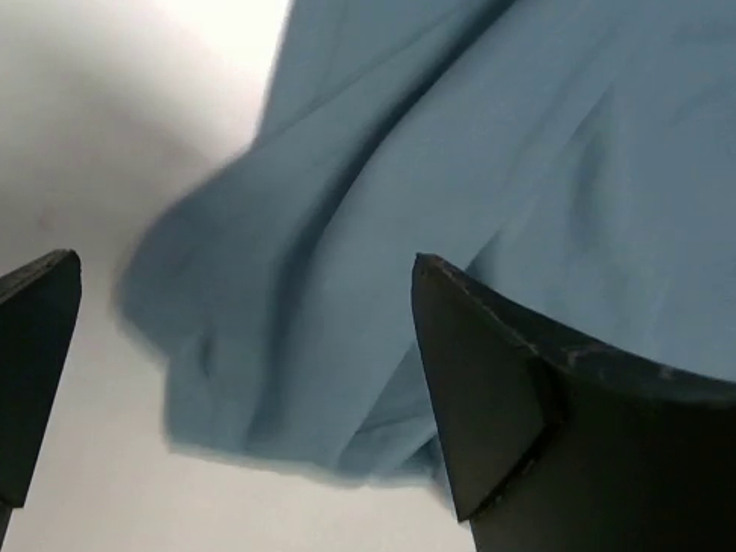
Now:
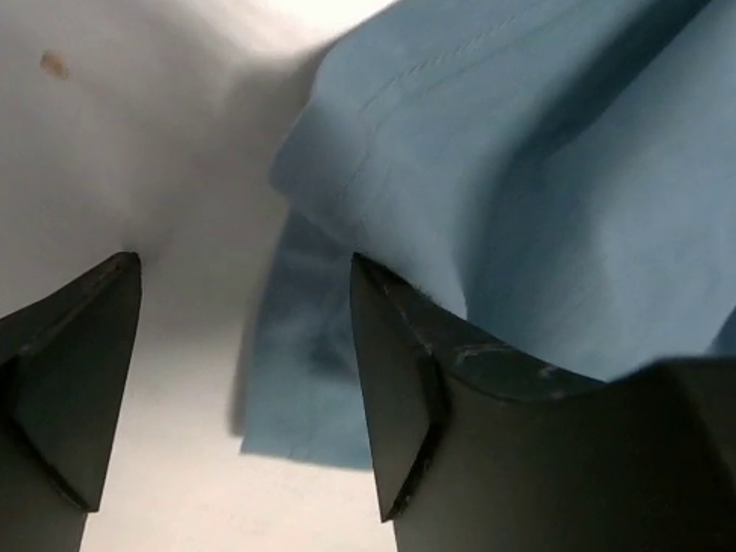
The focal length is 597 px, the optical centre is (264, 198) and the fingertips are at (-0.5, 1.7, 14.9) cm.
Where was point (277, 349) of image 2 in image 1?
[181, 365]
